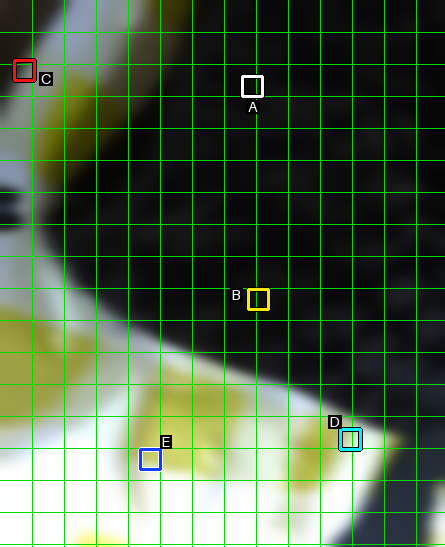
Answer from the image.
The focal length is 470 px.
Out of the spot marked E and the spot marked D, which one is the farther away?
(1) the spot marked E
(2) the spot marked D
2

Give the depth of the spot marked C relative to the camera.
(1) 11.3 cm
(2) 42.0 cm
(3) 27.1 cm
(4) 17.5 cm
4

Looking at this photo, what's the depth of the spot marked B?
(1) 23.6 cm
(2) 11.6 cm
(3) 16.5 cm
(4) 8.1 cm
1

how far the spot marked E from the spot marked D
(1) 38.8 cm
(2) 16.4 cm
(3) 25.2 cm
2

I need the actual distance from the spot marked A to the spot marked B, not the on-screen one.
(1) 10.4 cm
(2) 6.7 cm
1

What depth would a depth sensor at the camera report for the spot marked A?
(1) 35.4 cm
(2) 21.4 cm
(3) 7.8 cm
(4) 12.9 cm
2

